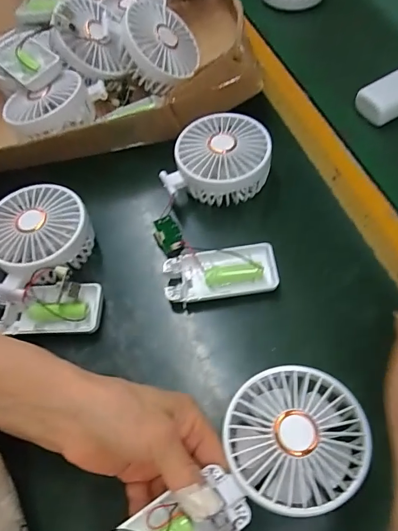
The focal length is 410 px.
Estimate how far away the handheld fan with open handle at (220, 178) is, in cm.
36.1
